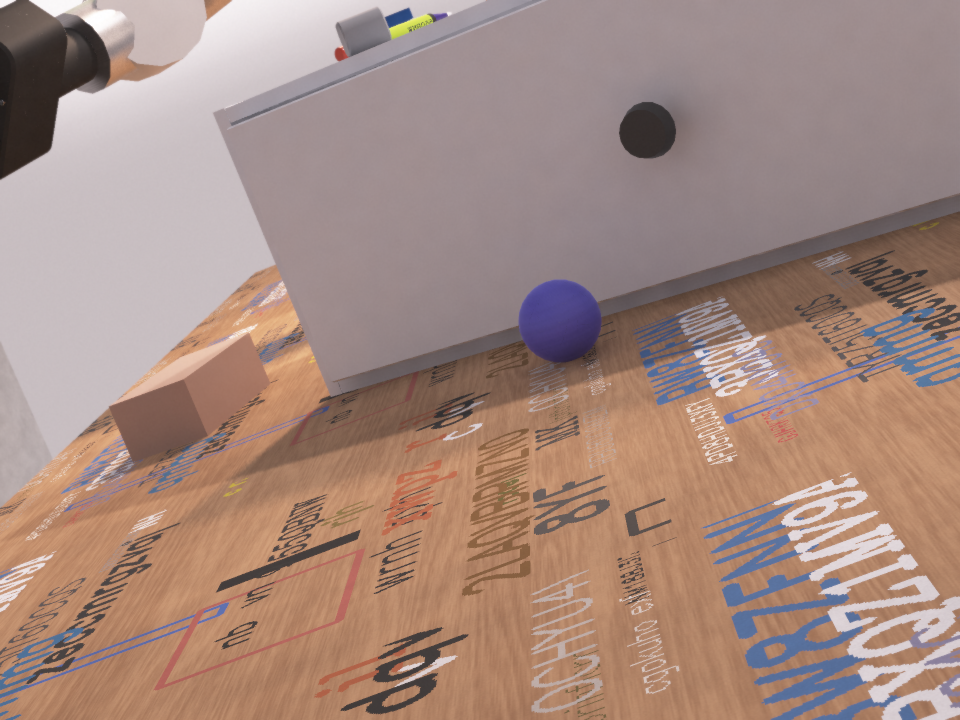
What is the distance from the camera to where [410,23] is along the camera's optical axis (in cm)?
110.9

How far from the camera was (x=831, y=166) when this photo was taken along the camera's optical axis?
874mm

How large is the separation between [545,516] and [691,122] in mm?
331

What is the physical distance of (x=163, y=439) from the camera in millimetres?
1105

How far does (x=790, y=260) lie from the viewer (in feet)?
2.990

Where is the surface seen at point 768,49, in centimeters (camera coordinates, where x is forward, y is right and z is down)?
(86.9, 13.7, -14.7)

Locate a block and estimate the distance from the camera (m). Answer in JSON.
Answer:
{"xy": [190, 397], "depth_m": 1.094}

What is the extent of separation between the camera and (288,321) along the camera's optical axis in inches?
60.73

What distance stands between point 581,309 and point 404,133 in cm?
16.9

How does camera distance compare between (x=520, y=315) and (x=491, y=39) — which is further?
(x=491, y=39)

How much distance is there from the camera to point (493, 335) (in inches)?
39.37

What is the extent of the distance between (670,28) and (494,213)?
140 mm

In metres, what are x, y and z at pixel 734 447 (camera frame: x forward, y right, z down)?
(0.618, 0.086, 0.029)

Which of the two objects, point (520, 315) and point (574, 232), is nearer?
point (520, 315)

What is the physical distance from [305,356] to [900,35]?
56.0cm

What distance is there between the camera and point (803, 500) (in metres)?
0.533

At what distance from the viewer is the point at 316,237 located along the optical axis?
1.015 meters
